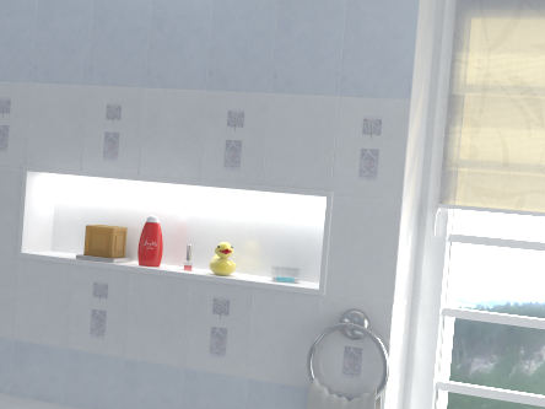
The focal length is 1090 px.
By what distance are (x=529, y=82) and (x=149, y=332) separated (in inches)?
63.2

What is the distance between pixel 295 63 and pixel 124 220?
38.9 inches

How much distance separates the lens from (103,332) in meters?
4.05

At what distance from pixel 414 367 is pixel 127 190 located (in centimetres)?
132

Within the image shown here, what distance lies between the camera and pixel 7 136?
13.9 feet

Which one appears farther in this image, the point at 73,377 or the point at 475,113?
the point at 73,377

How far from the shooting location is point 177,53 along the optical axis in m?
3.94

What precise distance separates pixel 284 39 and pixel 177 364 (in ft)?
4.00

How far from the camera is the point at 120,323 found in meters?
4.02

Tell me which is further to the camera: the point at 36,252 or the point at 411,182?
the point at 36,252

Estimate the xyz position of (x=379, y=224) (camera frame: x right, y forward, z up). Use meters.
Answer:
(0.36, 3.62, -0.07)

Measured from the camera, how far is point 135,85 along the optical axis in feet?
13.1

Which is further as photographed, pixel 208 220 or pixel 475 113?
pixel 208 220

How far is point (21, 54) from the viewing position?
422cm

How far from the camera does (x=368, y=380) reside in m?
3.63

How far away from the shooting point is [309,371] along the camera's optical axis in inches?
144

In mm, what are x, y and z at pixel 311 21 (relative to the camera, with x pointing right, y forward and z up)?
(131, 3727, 623)

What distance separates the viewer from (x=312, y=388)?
3643mm

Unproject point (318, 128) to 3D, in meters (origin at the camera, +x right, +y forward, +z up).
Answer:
(0.16, 3.71, 0.26)

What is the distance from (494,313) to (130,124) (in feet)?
4.83

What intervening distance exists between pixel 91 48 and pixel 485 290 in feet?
5.57
